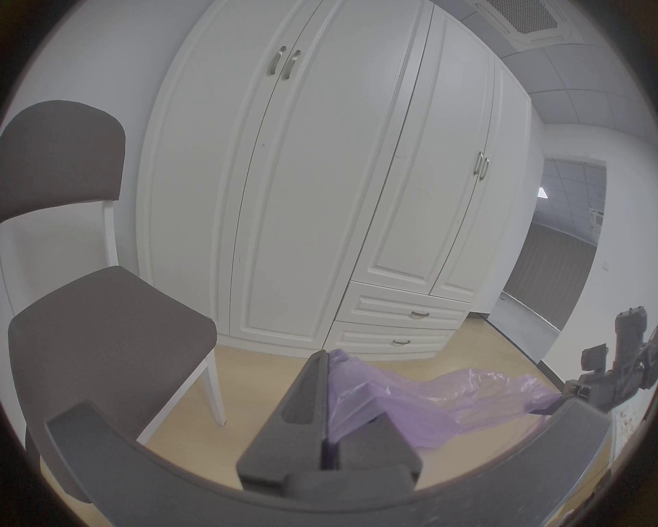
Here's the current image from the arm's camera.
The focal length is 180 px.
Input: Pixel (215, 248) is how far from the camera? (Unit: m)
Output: 0.504 m
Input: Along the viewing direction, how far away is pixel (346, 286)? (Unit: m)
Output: 0.637 m
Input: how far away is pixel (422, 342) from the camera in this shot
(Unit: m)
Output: 0.862 m
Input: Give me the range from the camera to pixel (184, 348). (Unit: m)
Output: 0.203 m
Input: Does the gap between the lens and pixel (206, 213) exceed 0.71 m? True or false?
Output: false
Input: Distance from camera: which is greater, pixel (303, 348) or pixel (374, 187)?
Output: pixel (303, 348)
